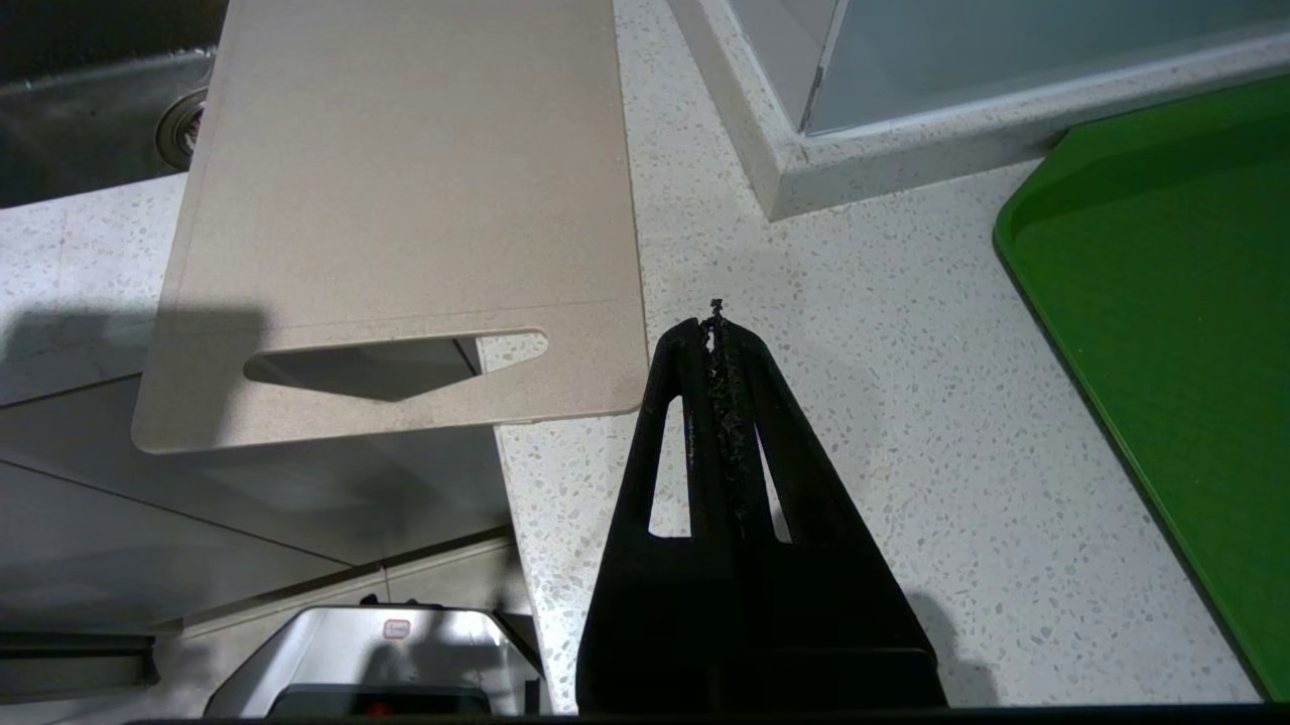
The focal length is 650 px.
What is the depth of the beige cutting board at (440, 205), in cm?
34.5
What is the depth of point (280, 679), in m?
0.832
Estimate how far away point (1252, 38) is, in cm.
35.8
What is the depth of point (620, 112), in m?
0.386
